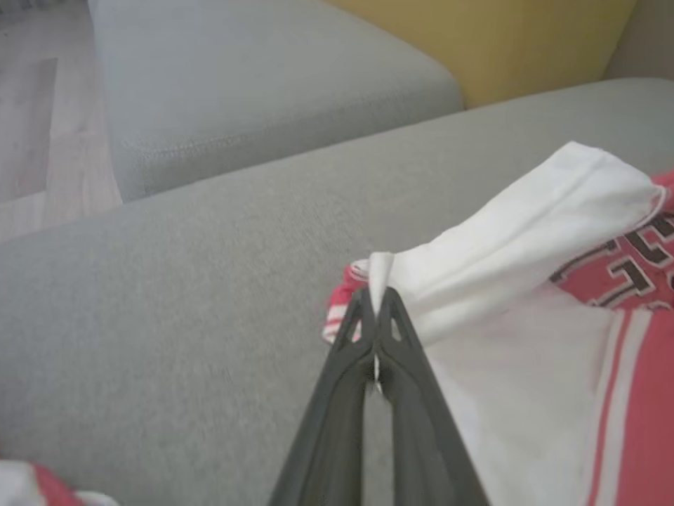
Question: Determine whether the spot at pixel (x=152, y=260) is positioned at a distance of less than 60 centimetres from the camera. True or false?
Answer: true

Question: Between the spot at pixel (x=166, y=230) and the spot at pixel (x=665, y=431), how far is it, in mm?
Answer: They're about 341 millimetres apart.

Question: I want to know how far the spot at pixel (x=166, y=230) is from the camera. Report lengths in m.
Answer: Around 0.284 metres.

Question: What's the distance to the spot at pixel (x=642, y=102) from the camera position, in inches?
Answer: Somewhere near 16.1 inches.

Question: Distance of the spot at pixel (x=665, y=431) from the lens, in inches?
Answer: Roughly 5.6 inches.

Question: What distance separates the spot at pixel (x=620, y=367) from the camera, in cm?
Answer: Roughly 16.4 centimetres.

